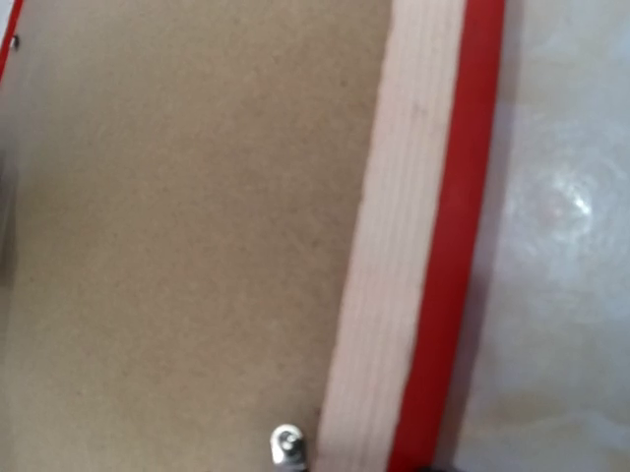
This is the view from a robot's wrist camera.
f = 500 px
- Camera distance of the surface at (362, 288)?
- 94 millimetres
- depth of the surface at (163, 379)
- 129 millimetres
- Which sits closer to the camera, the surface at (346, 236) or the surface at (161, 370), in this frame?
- The surface at (346, 236)
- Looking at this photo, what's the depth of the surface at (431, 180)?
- 89 millimetres
